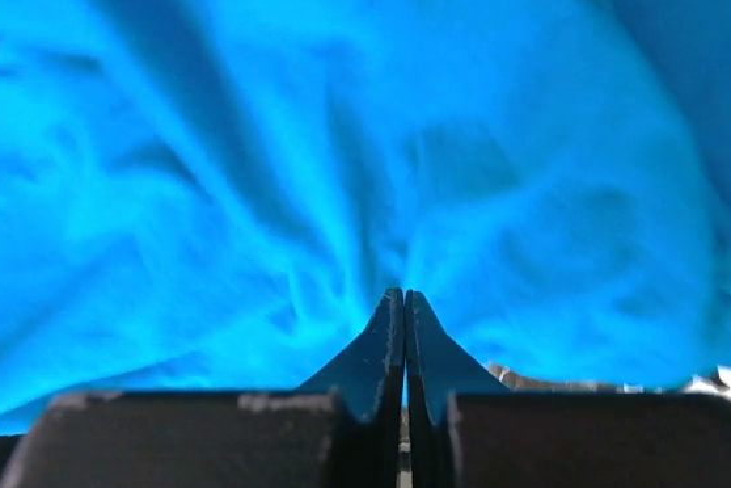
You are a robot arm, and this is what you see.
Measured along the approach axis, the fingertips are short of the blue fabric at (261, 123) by 3.3 inches.
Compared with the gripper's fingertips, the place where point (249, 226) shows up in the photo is higher.
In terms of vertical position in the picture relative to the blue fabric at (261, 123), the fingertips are further down.
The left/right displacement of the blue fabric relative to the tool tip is 2.2 inches to the left.
